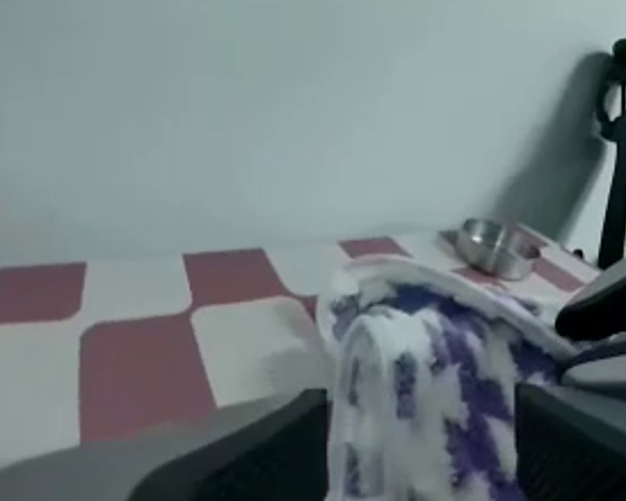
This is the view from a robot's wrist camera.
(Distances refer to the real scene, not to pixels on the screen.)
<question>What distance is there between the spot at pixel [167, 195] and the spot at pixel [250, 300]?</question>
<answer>About 0.122 m</answer>
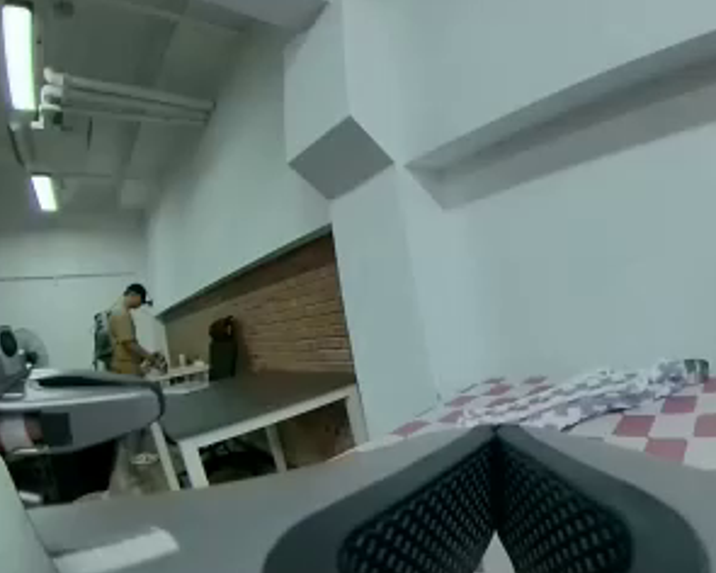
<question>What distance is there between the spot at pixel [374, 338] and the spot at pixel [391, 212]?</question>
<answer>About 0.433 m</answer>
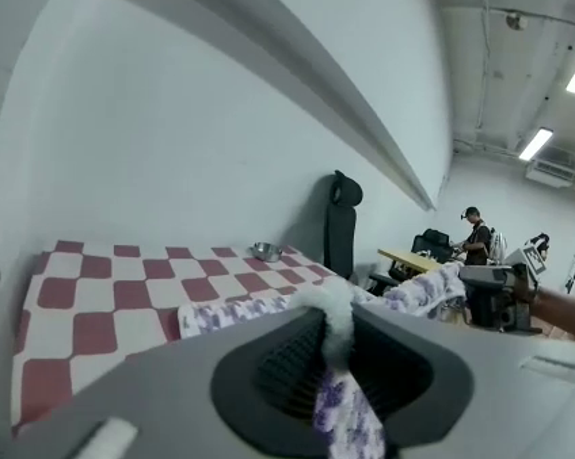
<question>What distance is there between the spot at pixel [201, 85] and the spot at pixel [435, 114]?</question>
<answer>About 2.274 m</answer>
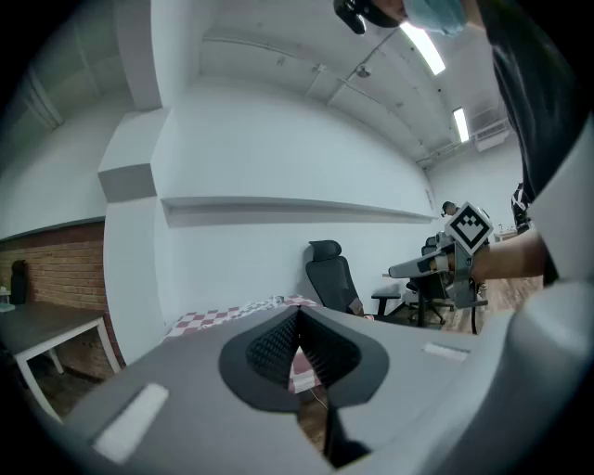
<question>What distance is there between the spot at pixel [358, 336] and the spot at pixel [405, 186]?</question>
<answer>About 2.877 m</answer>
